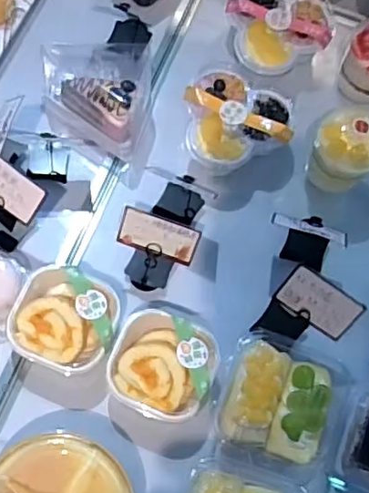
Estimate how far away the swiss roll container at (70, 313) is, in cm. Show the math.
Edge pixels: (15, 300), (114, 339)
Real span ~ 12.3 cm
Span in the image = sqrt((114 - 15)**2 + (339 - 300)**2) = 106 px
Focal length ~ 590 px
Distance = focal length * real span / span in the image = 590 * 12.3 / 106 = 68.5 cm
